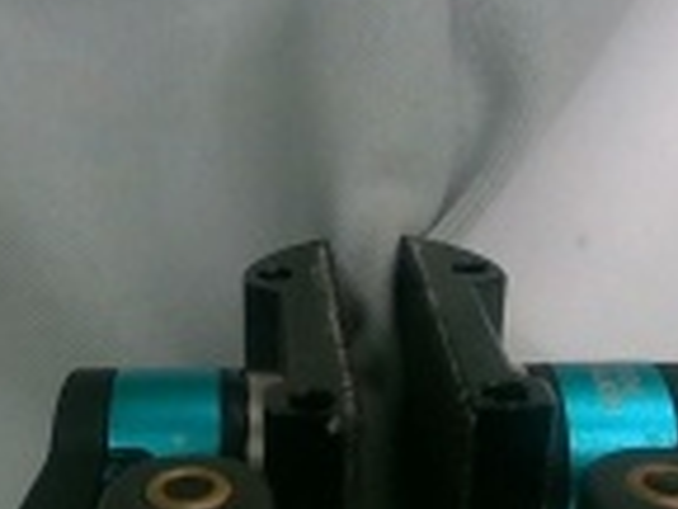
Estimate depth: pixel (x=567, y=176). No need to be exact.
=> Roughly 0.13m.
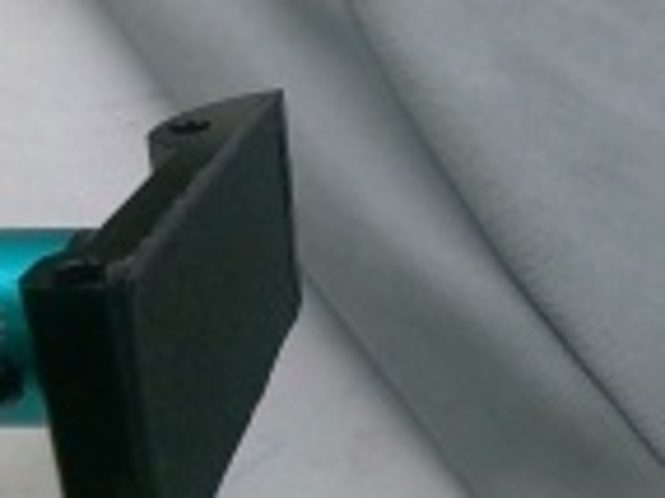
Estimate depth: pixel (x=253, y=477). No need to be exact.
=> Roughly 0.14m.
